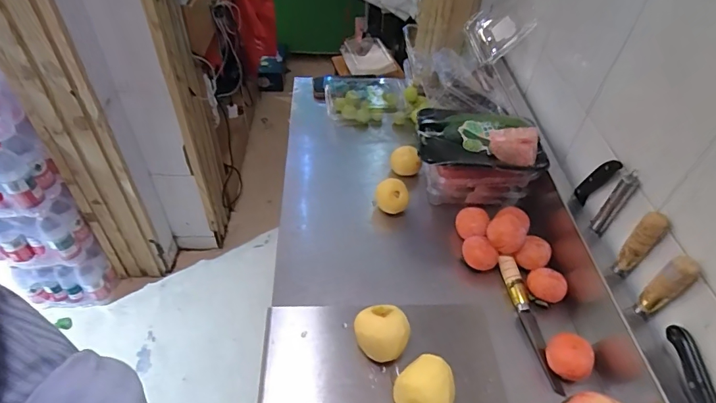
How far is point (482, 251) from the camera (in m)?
0.635
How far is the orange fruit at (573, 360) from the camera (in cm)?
54.4
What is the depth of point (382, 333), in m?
0.518
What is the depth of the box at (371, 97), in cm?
92.9
